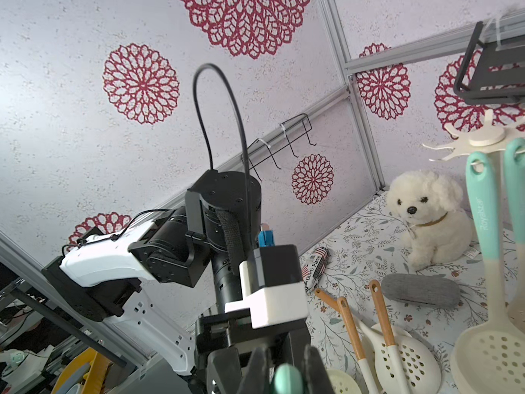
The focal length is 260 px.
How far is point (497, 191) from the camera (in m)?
0.240
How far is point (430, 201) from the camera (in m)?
0.547
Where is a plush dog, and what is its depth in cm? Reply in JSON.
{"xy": [424, 196], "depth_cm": 55.0}
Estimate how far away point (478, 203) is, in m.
0.249
